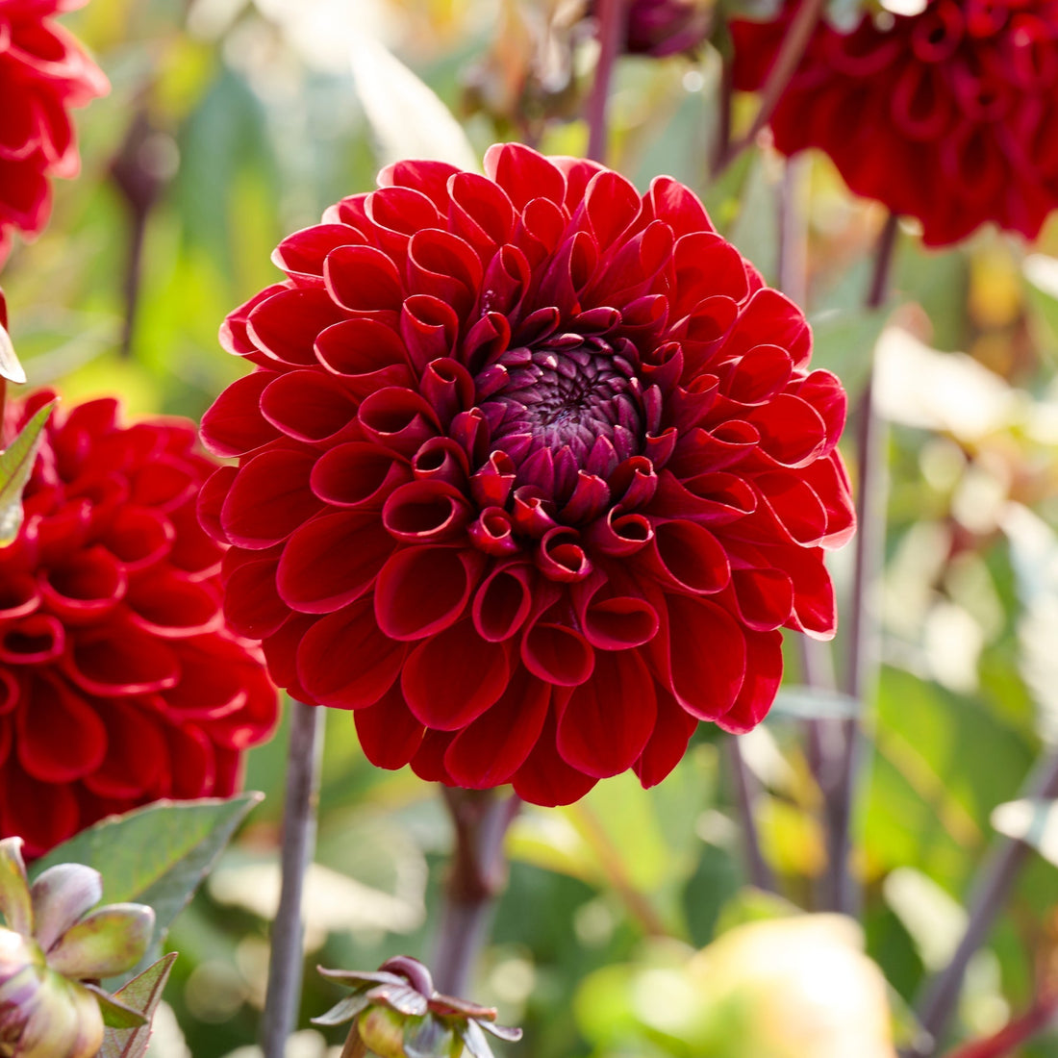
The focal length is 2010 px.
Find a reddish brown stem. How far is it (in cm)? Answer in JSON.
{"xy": [469, 881], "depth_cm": 35.0}
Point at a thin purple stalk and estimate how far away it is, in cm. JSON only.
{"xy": [864, 600], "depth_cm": 41.8}
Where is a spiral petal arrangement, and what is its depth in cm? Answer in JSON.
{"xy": [527, 472], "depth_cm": 26.9}
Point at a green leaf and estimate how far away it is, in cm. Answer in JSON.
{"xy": [156, 852], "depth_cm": 29.0}
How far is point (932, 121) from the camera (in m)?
0.353
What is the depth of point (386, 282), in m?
0.271
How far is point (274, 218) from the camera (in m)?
0.571
